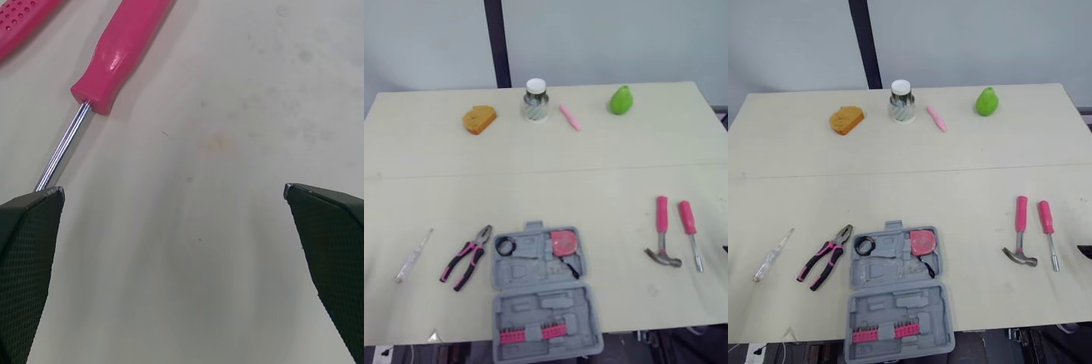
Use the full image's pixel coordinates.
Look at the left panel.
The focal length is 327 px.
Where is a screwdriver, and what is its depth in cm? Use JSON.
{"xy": [124, 38], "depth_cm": 15.5}
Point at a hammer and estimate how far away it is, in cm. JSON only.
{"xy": [17, 18], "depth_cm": 16.6}
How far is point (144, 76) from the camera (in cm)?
16.5
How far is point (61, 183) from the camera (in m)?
0.15
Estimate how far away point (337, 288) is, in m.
0.08
